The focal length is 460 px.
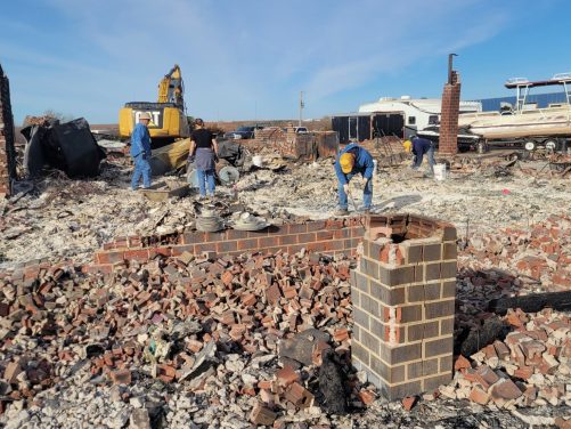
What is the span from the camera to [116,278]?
372 centimetres

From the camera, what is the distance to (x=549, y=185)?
9.59 metres

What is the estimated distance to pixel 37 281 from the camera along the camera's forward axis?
11.7 feet

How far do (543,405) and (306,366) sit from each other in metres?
1.27

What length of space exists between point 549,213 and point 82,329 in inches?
261

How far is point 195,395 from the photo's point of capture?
250 cm

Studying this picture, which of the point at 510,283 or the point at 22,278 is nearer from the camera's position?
the point at 22,278

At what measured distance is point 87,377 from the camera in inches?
104

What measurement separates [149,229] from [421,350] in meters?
2.72

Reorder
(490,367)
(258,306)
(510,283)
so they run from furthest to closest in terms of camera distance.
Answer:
(510,283) > (258,306) > (490,367)

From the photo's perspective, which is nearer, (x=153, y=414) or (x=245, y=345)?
(x=153, y=414)

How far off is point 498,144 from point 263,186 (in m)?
10.9

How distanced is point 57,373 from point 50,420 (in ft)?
1.49

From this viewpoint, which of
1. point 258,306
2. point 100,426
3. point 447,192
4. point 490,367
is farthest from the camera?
point 447,192

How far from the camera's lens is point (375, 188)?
393 inches

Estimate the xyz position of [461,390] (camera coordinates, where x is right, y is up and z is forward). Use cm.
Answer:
(97, -98, 262)

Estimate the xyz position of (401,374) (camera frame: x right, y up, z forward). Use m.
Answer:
(0.63, -0.87, 2.55)

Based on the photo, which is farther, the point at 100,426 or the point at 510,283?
the point at 510,283

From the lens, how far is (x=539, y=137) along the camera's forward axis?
56.2 feet

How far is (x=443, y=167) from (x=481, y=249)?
18.9 feet

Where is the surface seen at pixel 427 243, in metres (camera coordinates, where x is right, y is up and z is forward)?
(0.76, -0.16, 2.53)

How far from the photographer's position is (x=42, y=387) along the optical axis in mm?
2565

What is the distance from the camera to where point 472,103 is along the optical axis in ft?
89.0
